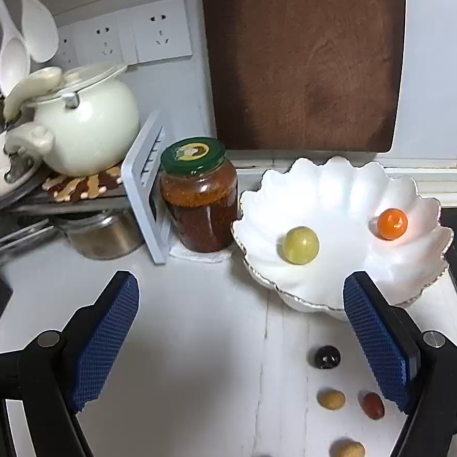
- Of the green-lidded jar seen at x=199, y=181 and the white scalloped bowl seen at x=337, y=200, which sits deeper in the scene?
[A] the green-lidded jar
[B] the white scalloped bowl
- [B]
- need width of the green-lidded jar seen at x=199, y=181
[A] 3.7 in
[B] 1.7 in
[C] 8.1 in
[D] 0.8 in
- [A]
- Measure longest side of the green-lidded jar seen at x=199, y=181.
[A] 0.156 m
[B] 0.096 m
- [A]
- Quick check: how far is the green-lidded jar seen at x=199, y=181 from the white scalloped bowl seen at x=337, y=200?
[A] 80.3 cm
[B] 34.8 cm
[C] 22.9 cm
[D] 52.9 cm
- [C]
